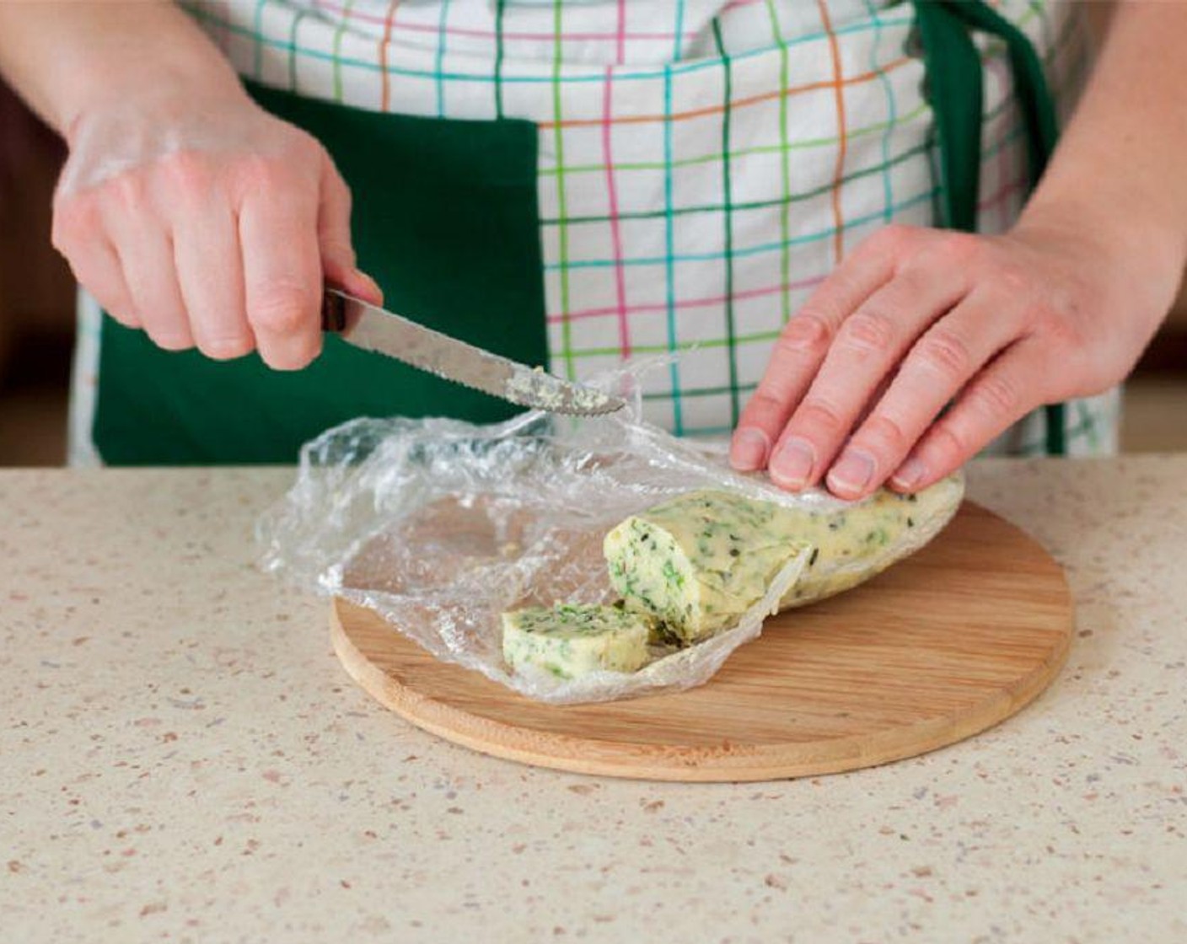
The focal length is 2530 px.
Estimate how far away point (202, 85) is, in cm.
83.9
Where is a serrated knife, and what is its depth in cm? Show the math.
Location: (457, 357)
Edges: (322, 310), (611, 412)
Apparent span = √((611 − 322)² + (412 − 310)²) = 306 px
Real span ≈ 9.7 cm
Distance = focal length × real span / apparent span = 2530 × 9.7 / 306 = 80.2 cm
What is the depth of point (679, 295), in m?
0.922
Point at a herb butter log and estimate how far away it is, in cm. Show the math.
Location: (754, 544)
Edges: (611, 576), (953, 512)
Apparent span = √((953 − 611)² + (576 − 512)²) = 348 px
Real span ≈ 10.7 cm
Distance = focal length × real span / apparent span = 2530 × 10.7 / 348 = 77.8 cm
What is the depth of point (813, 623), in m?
0.778
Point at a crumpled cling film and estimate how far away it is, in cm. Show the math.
Location: (505, 531)
Edges: (262, 522), (927, 540)
Apparent span = √((927 − 262)² + (540 − 522)²) = 665 px
Real span ≈ 22.0 cm
Distance = focal length × real span / apparent span = 2530 × 22.0 / 665 = 83.7 cm
